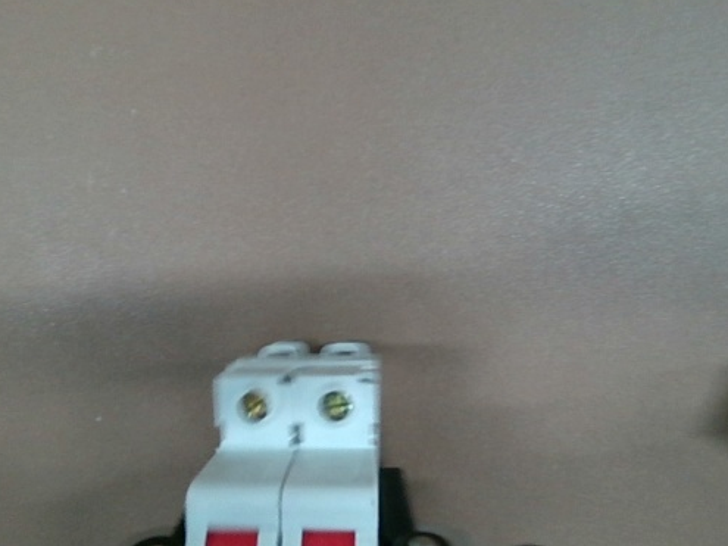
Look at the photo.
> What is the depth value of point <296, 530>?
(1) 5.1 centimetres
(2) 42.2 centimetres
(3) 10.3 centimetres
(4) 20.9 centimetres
(3)
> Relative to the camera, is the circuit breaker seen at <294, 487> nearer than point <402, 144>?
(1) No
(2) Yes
(2)
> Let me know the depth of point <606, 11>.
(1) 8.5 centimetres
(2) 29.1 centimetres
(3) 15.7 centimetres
(3)
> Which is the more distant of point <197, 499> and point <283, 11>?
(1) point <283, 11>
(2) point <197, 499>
(1)
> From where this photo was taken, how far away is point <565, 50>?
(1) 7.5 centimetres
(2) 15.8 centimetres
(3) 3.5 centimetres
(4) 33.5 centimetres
(2)
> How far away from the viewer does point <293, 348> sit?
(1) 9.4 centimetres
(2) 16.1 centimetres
(2)
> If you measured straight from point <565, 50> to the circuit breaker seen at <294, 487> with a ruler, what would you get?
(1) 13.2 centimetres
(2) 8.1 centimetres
(1)
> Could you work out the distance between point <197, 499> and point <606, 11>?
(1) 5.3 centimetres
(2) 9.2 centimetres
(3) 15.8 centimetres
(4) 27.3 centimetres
(3)
